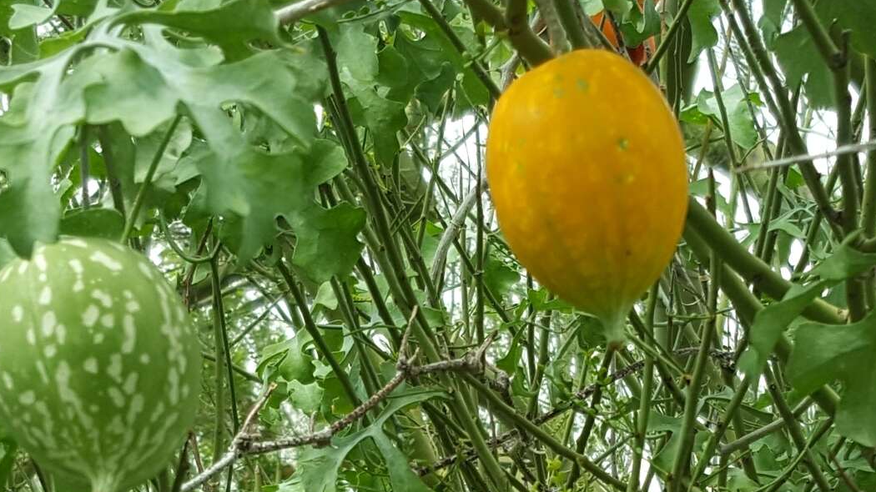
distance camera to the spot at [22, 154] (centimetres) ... 40.4
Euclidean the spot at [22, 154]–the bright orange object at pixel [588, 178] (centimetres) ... 12.0
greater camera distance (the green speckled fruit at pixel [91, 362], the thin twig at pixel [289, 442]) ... thin twig
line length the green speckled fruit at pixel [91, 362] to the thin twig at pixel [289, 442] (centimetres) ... 17.9
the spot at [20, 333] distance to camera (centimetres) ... 42.6
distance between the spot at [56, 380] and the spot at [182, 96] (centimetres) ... 6.5
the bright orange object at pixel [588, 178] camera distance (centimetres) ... 44.9
